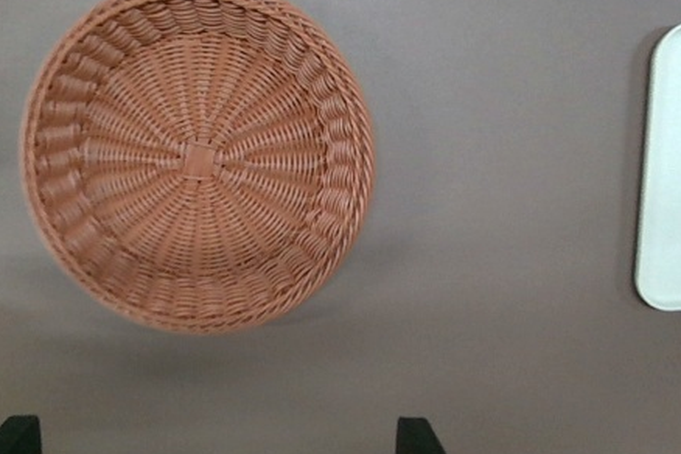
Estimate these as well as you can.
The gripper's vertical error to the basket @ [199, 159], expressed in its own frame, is 0.05 metres up.
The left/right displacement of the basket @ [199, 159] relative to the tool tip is 0.05 metres left.
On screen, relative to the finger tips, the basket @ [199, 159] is higher.
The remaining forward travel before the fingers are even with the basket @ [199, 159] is 0.40 metres.
